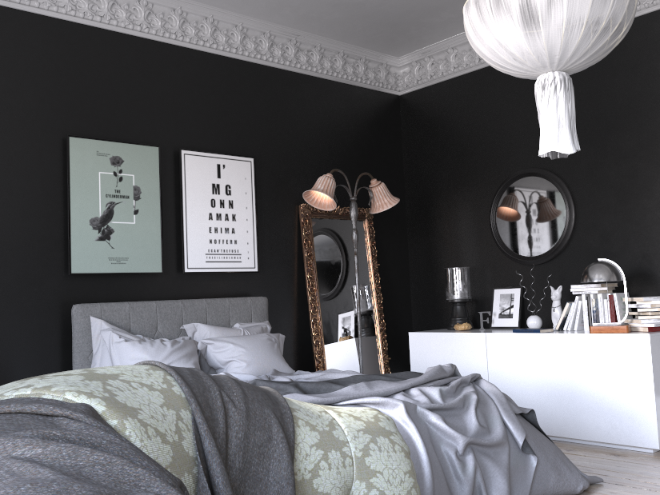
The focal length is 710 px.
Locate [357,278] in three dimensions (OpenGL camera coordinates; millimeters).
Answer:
(247, -283, -6454)

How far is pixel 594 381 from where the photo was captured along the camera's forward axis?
18.3 feet

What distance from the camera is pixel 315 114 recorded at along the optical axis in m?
7.20

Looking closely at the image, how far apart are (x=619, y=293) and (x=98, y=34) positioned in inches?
186

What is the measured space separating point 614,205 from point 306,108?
3.06 metres

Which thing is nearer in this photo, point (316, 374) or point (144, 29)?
point (316, 374)

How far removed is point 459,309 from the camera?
711 centimetres

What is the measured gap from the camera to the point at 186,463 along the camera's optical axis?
125 cm

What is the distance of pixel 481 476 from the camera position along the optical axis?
3854mm

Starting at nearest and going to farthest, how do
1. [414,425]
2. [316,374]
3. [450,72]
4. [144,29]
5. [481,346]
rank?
[414,425]
[316,374]
[144,29]
[481,346]
[450,72]

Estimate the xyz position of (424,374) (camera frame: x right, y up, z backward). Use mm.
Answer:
(600, -809, -4526)

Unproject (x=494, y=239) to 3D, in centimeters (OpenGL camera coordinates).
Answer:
(163, 8, -704)

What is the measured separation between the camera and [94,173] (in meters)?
5.54

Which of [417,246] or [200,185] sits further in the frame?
[417,246]

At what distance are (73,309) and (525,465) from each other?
3333 mm

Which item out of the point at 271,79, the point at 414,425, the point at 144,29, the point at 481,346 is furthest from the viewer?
the point at 271,79

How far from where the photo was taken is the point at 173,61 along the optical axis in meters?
6.14

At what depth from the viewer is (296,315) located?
6813mm

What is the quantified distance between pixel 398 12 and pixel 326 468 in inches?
226

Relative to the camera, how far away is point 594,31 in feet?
9.97

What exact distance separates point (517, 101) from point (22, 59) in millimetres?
4441

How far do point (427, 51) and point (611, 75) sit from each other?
2.12m

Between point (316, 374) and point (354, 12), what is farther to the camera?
point (354, 12)
